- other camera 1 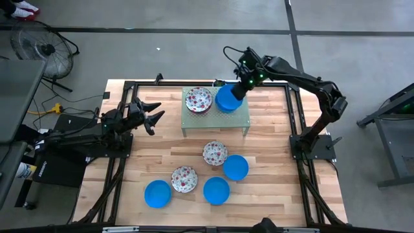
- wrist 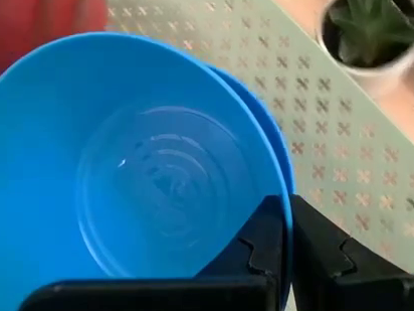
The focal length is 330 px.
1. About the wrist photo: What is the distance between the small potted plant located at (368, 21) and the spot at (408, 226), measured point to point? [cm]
around 14.3 cm
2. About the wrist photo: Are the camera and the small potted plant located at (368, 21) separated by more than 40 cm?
no
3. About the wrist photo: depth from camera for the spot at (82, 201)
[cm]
around 15.3 cm
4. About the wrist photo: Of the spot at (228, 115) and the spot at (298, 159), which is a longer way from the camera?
the spot at (298, 159)
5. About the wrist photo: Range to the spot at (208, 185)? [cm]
around 14.0 cm
